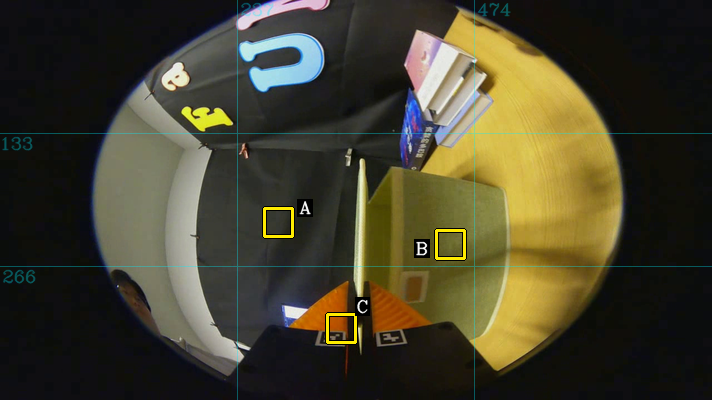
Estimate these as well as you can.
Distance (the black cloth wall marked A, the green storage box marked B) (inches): 39
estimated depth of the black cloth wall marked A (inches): 39
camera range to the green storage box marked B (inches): 7
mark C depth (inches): 3
